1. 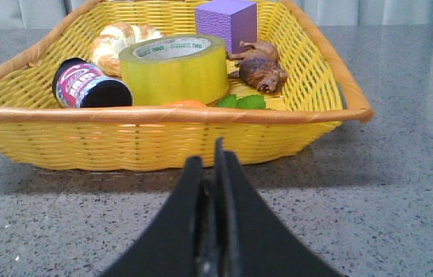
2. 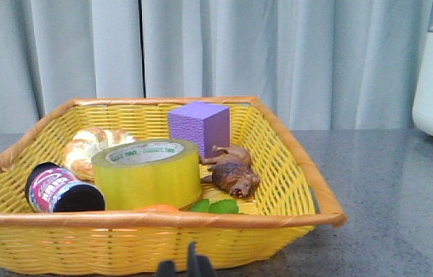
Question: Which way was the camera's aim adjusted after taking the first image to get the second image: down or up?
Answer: up

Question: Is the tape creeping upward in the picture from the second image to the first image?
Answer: yes

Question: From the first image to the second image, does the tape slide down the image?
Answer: yes

